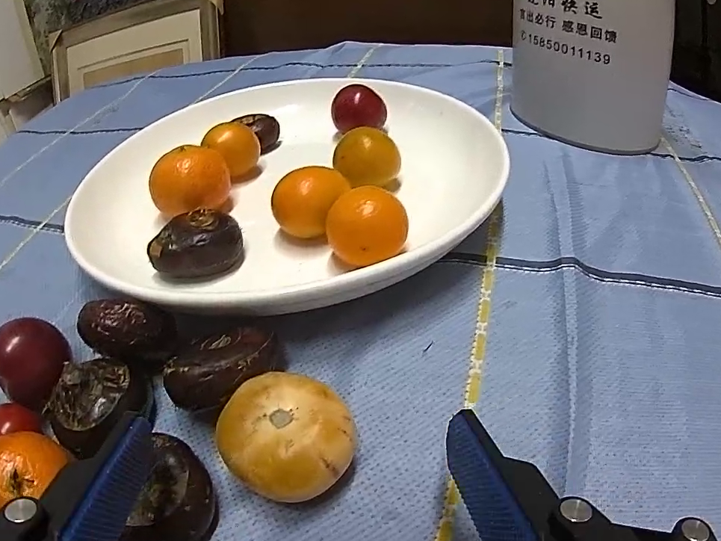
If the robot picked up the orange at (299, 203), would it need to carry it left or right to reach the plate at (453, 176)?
right
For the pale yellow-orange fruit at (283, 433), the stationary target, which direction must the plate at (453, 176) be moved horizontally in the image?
left
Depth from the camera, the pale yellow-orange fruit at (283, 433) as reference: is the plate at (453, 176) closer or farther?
farther
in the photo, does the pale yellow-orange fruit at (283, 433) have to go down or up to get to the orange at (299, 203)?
up
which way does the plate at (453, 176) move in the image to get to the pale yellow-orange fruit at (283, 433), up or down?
down
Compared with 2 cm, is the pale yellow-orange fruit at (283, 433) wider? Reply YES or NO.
YES
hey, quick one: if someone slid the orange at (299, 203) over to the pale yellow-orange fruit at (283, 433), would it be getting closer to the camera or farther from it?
closer
